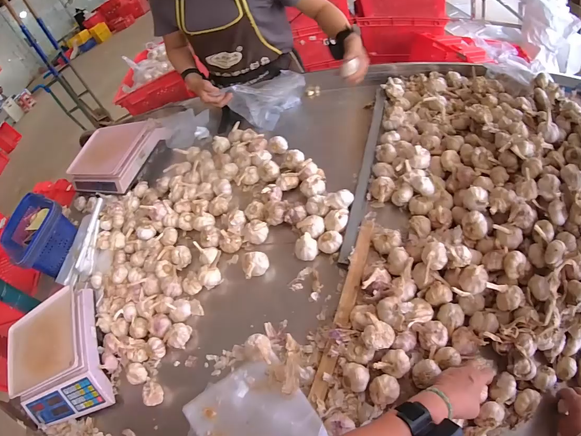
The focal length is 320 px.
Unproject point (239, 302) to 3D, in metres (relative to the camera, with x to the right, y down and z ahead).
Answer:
(-0.111, 0.180, 0.670)

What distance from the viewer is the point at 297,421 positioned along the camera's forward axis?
1.489 feet

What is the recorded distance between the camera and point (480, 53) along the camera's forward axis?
4.336 feet

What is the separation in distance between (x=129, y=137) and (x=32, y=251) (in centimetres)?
49.7

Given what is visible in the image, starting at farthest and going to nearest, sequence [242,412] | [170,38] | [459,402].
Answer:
[170,38], [242,412], [459,402]

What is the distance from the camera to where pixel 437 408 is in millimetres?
338

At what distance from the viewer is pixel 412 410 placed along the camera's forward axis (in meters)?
0.343

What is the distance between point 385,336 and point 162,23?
990 mm

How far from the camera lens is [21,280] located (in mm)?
1082

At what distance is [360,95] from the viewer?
0.934m

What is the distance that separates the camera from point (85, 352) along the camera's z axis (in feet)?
1.885

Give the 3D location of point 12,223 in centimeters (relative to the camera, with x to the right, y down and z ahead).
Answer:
(-101.2, -2.0, 85.0)

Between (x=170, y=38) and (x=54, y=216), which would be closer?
(x=54, y=216)

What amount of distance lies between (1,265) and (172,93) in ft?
3.714

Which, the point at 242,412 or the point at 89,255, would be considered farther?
the point at 89,255

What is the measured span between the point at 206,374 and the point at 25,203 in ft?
3.065

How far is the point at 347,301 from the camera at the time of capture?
0.585m

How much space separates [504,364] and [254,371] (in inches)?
18.70

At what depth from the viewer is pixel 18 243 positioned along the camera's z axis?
82.8cm

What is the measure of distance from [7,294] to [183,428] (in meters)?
0.674

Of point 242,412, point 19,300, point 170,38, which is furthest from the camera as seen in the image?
point 170,38

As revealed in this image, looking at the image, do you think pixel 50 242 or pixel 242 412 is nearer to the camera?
pixel 242 412

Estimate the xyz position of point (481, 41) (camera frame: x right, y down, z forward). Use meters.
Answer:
(1.319, -1.268, 1.691)
